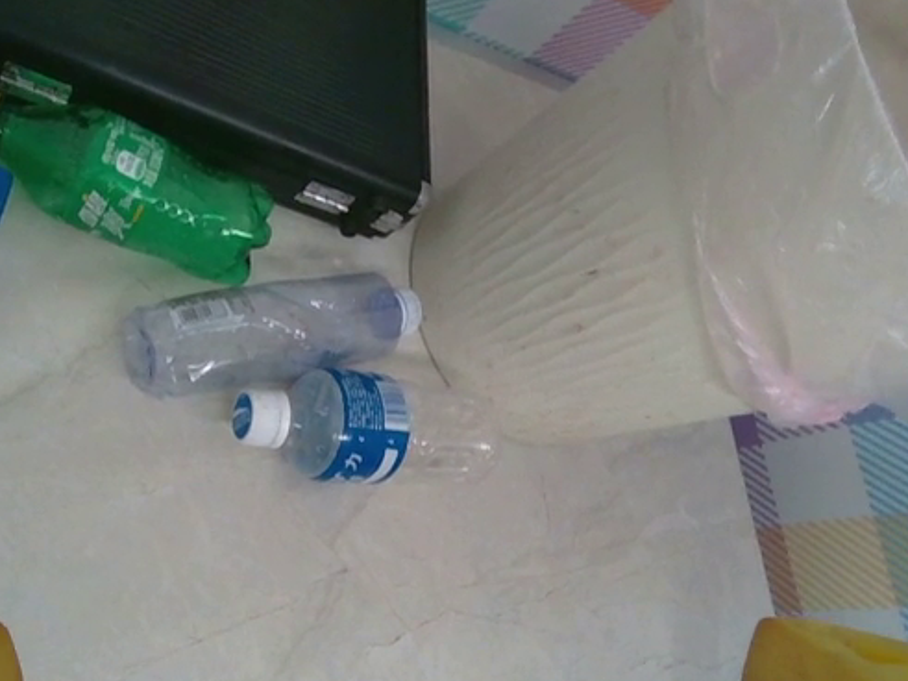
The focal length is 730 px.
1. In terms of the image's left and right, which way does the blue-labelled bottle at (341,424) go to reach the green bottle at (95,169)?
Left
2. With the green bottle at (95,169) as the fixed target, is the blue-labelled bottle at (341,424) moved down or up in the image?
Up
